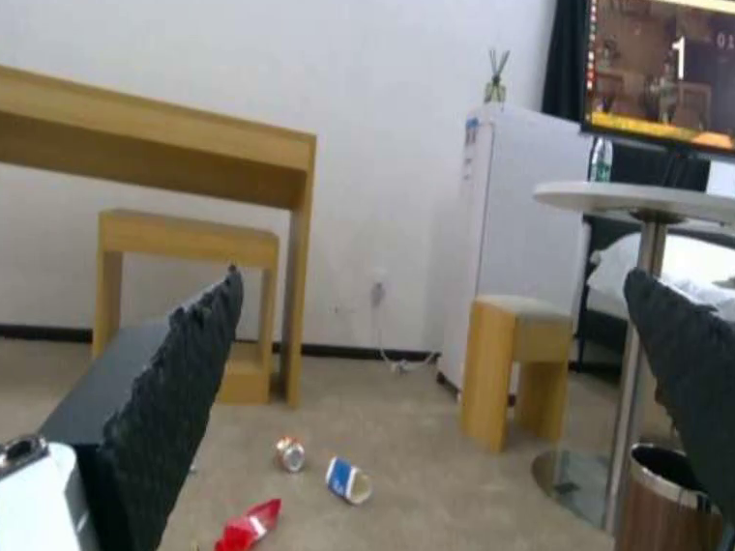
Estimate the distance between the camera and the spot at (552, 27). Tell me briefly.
Looks like 2.66 metres.
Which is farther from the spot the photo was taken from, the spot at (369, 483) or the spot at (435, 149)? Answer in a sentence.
That would be the spot at (435, 149).
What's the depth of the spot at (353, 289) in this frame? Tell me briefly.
About 2.45 metres.
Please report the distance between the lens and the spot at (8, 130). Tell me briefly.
Around 1.72 metres.
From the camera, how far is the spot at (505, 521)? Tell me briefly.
Close to 1.25 metres.
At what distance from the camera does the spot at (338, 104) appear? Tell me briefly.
Depth: 2.34 metres.
